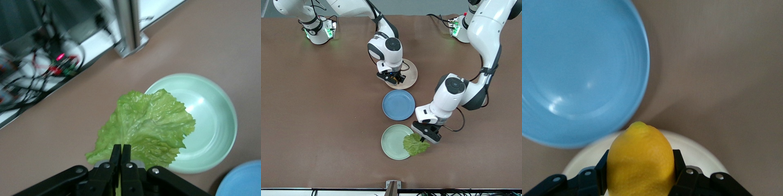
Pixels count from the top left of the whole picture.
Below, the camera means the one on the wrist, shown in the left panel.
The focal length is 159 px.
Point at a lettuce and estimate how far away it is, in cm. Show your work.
Location: (148, 127)
Opposite edges: (110, 115), (175, 157)
Size in pixels = √((175 − 110)² + (157 − 115)²) = 77 px
Physical size ≈ 8.9 cm
Depth = focal length × physical size ÷ size in pixels = 159 × 8.9 ÷ 77 = 18.4 cm
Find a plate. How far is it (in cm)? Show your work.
Location: (216, 122)
Opposite edges: (181, 73), (210, 169)
Size in pixels = √((210 − 181)² + (169 − 73)²) = 100 px
Physical size ≈ 19.6 cm
Depth = focal length × physical size ÷ size in pixels = 159 × 19.6 ÷ 100 = 31.2 cm
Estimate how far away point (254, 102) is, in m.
0.34
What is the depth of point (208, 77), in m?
0.37
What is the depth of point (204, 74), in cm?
36.9
